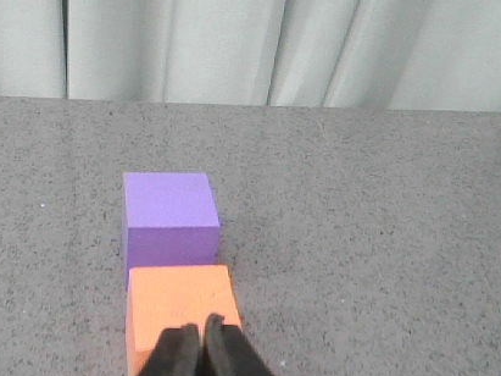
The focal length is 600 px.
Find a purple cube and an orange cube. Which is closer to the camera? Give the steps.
Purple cube: at (170, 214), depth ~ 39.2 cm
Orange cube: at (167, 296), depth ~ 33.4 cm
Depths: 33.4 < 39.2
Closer: orange cube
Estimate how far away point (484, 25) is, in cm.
62.8
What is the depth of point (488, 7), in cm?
61.6
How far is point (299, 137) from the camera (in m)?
0.598
